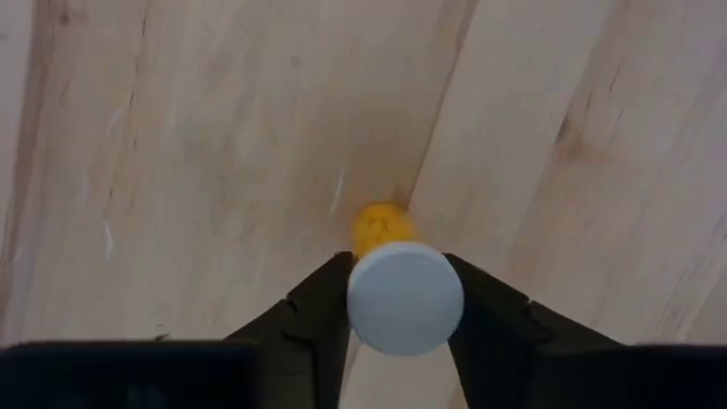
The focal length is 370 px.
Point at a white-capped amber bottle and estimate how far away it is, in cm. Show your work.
Location: (406, 298)
Endpoints: (351, 274), (461, 284)
Size in the image = √((461 − 351)² + (284 − 274)²) = 110 px
Physical size ≈ 2.4 cm
Depth = focal length × physical size / size in the image = 370 × 2.4 / 110 = 8.1 cm
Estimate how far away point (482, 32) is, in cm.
13.9
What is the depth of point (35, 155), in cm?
13.0
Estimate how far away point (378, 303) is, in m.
0.079
